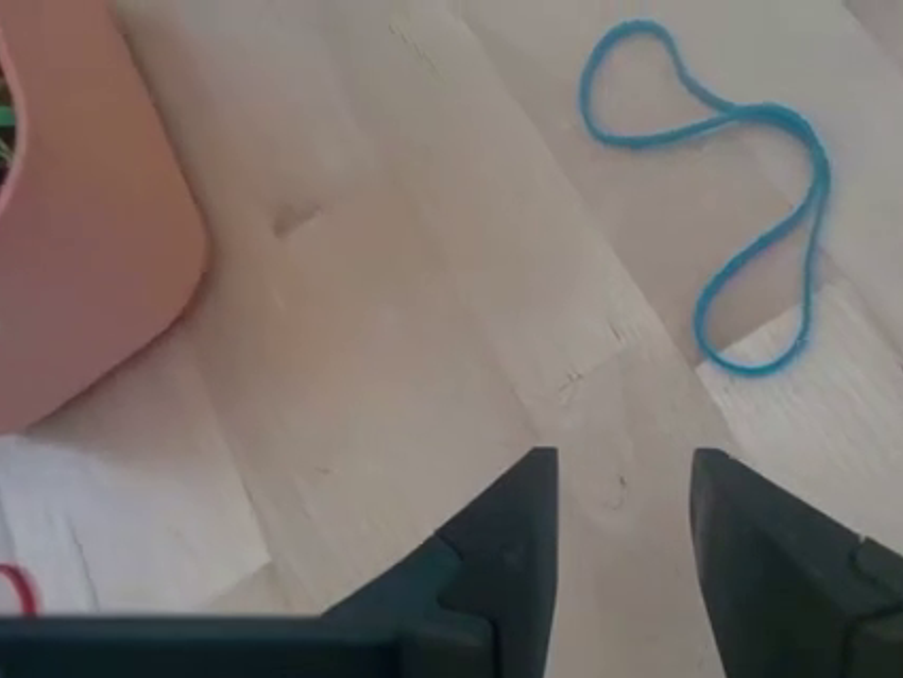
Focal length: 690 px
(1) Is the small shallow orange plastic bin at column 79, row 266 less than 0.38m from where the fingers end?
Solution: yep
